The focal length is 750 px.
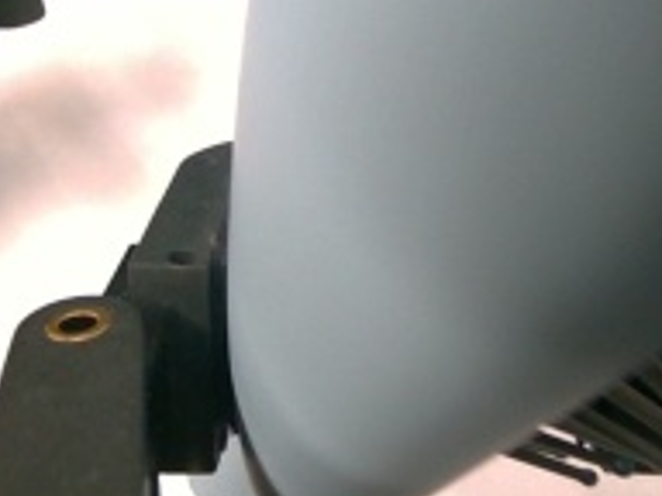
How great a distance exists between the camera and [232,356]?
83 millimetres

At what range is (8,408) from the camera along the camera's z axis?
6.4cm

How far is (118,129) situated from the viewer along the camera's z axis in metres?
0.354

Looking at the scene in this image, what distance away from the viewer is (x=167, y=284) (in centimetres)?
8.2

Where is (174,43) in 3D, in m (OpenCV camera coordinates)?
(-0.082, -0.107, 0.381)

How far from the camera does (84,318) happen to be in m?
0.076

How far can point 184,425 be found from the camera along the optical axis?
84 millimetres

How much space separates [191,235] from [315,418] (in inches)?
1.11

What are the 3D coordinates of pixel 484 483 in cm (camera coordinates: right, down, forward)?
(4.0, 6.1, 19.9)

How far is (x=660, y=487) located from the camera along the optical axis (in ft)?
0.601

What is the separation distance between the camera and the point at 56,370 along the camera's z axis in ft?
0.225

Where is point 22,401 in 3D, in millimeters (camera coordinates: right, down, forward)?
(-26, 13, 65)

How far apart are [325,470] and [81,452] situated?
0.091ft

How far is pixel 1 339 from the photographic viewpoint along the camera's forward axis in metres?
0.300

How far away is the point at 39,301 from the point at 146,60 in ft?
0.469
